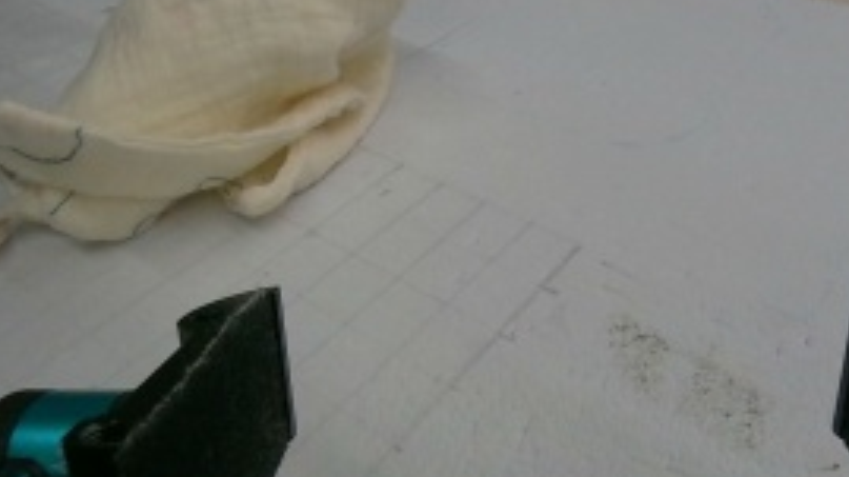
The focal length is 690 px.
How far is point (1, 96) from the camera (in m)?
0.293
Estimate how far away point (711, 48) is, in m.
0.334
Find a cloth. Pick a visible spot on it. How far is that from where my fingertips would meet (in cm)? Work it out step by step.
Where the fingertips would meet: at (545, 349), depth ≈ 11.2 cm
Cloth: at (213, 74), depth ≈ 22.9 cm
Forward = object depth - fingertip depth = 22.9 - 11.2 = 11.7 cm
Right of the fingertips ≈ -10.2 cm
Down from the fingertips ≈ -8.4 cm
Distance = sqrt(forward^2 + right^2 + down^2) = sqrt(11.7^2 + (-10.2)^2 + (-8.4)^2) = 17.6 cm
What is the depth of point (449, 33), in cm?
34.0
